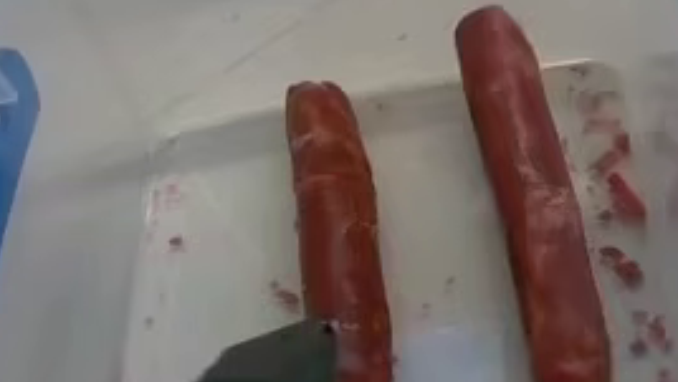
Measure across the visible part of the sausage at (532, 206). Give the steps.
Real span ≈ 1.5 cm
Edges: (499, 214), (575, 196)
Apparent span = √((575 − 499)² + (214 − 196)²) = 78 px
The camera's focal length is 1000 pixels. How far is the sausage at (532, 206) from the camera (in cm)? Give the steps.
Depth = focal length × real span ÷ apparent span = 1000 × 1.5 ÷ 78 = 19.2 cm
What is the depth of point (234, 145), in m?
0.238
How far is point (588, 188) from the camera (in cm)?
21.2
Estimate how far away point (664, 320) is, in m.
0.189
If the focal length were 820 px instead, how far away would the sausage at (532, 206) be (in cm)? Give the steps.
Depth = focal length × real span ÷ apparent span = 820 × 1.5 ÷ 78 = 15.8 cm
